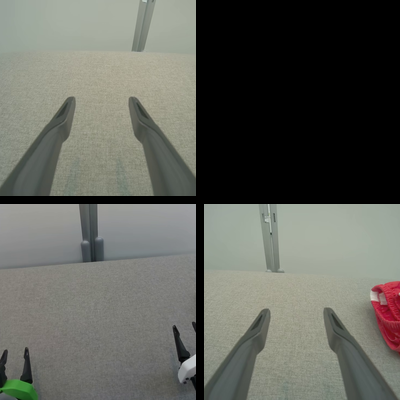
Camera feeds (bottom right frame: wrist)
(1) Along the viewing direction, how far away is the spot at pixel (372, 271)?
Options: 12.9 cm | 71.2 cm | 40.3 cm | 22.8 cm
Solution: 71.2 cm
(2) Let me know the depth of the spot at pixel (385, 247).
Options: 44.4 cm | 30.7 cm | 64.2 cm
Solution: 64.2 cm
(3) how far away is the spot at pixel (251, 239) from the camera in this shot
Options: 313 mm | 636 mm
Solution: 636 mm
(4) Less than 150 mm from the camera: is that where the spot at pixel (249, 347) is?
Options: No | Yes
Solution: Yes
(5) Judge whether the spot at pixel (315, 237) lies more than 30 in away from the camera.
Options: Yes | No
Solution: No
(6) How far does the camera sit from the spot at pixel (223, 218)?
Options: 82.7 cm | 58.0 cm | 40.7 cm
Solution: 58.0 cm
